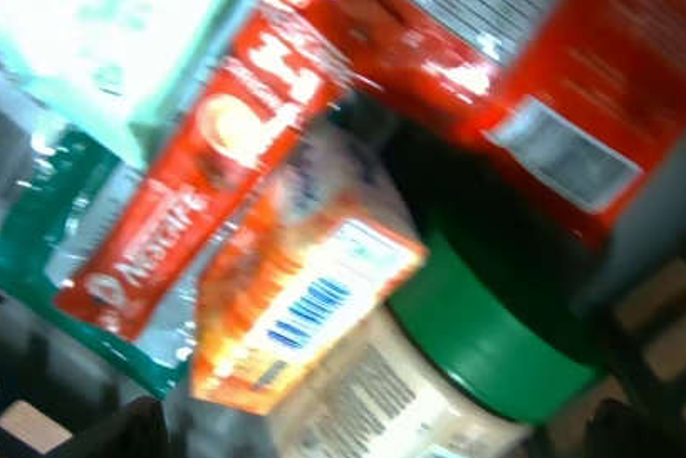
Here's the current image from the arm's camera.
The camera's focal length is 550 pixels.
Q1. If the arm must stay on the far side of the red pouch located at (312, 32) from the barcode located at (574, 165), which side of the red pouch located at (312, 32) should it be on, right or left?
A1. left

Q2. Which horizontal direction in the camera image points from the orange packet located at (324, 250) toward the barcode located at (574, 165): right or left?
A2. right

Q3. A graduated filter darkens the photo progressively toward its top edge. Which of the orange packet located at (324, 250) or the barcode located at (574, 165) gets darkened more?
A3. the barcode

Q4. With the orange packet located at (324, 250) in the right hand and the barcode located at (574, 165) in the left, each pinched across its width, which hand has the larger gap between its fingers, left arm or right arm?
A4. right arm

